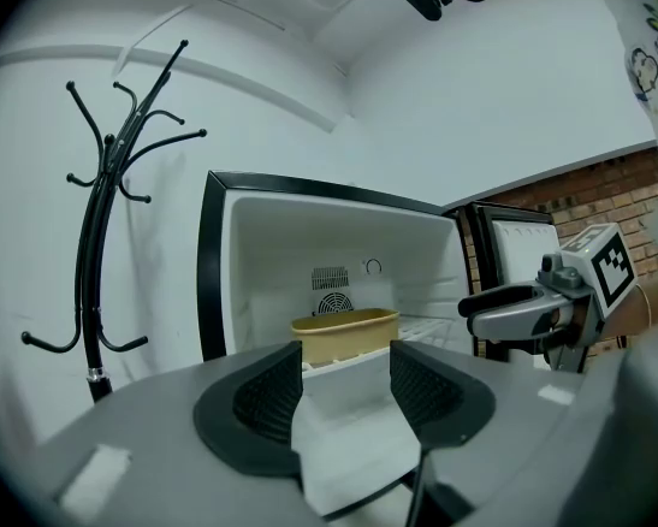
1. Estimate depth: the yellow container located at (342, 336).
I'd say 22.6 centimetres.
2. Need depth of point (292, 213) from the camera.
Depth: 20.9 centimetres.
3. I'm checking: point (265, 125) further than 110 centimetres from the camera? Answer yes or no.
No
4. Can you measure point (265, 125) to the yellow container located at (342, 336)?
92.4 centimetres or so.
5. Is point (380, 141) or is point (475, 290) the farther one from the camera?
It's point (380, 141).
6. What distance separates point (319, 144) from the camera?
Roughly 84.9 centimetres from the viewpoint.
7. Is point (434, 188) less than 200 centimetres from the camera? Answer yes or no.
Yes
